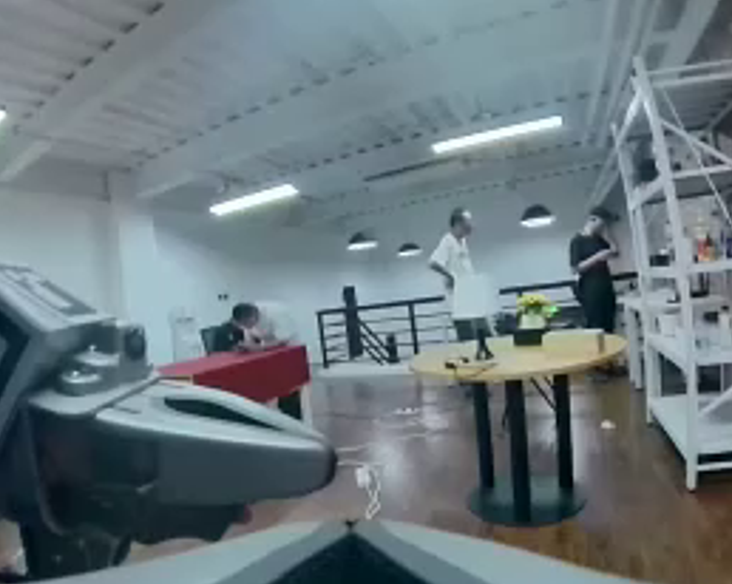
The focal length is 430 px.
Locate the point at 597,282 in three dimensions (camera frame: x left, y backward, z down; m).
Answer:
(-1.961, -3.395, -0.091)

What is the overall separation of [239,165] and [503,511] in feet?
13.329

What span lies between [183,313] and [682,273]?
404.7 centimetres

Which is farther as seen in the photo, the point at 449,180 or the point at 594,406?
the point at 449,180

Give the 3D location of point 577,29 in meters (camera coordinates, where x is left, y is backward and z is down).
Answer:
(-1.452, -2.524, -1.802)

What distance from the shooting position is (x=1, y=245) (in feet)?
10.258

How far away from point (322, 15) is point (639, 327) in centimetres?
329.4

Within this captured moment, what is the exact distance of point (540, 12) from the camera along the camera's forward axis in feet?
8.527

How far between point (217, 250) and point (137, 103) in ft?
6.442

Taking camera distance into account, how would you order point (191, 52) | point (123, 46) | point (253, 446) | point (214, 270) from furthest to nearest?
point (214, 270) > point (191, 52) > point (123, 46) > point (253, 446)

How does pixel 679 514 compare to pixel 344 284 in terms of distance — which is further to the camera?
pixel 344 284

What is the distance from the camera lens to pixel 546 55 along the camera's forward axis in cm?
264.5

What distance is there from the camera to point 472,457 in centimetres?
230.3

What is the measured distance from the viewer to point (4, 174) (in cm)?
295.7

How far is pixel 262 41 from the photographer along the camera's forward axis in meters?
2.646

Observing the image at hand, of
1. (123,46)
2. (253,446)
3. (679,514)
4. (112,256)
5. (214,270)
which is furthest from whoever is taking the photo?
(214,270)

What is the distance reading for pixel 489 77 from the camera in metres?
2.885

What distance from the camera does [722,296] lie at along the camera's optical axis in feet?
7.553

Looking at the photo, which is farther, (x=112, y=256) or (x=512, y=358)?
(x=112, y=256)

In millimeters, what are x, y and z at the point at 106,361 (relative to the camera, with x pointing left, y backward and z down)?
(121, -179, 32)

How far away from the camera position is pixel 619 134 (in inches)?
89.49

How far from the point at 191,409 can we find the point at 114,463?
52 mm

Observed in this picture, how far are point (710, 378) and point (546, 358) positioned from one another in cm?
178.2
